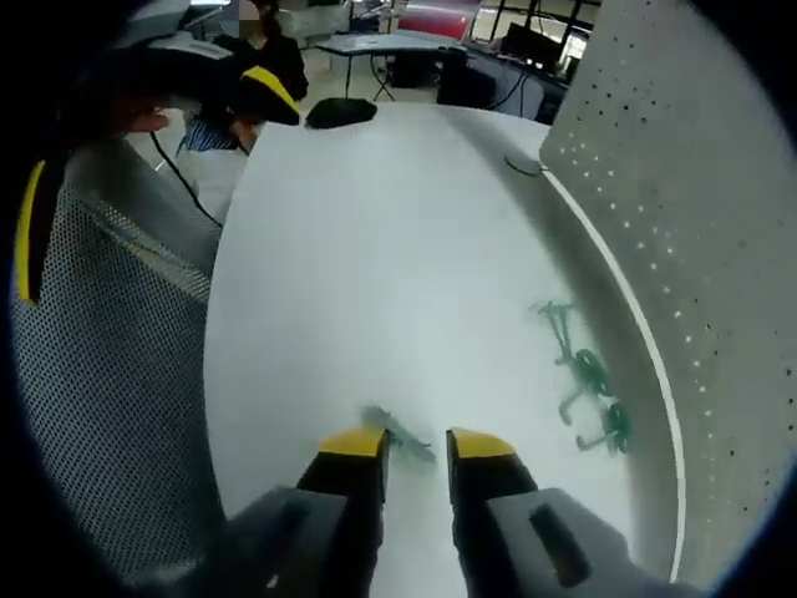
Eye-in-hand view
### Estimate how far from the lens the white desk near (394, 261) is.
Approximately 191 mm.

